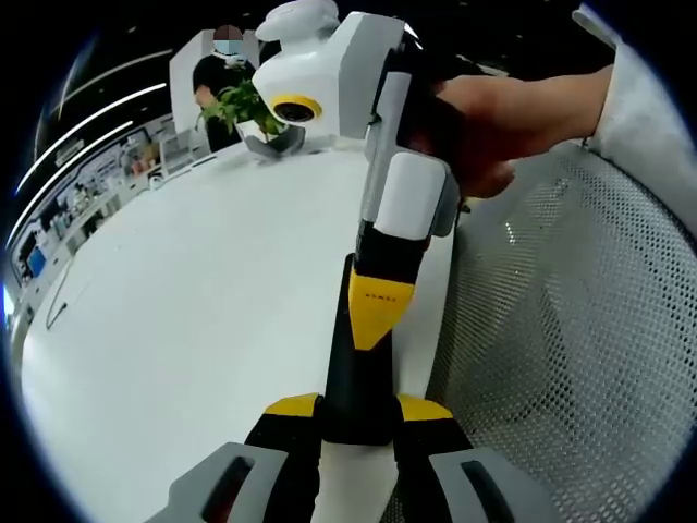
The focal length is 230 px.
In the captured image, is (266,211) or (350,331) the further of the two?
(266,211)

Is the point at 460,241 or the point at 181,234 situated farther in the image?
the point at 181,234

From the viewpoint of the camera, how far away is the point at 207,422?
104mm

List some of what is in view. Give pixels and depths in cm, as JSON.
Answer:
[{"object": "white table", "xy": [185, 316], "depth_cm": 16.6}]

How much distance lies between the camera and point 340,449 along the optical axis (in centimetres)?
10.0

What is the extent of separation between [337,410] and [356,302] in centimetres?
5.3

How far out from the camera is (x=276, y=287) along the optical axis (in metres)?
0.19

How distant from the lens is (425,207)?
7.3 centimetres

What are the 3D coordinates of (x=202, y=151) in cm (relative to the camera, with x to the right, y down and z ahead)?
(-192.3, -155.7, 198.8)

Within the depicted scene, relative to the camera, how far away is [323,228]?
25.8 cm

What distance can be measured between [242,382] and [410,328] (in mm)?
123

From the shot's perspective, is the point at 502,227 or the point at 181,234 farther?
the point at 181,234

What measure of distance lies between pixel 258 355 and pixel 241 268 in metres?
0.10

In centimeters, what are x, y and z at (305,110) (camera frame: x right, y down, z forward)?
(-2.7, -8.4, 8.9)

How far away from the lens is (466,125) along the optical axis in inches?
2.79

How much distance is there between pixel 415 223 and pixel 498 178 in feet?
0.20

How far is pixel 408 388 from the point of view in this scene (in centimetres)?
12.6

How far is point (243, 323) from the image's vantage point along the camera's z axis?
0.16 metres
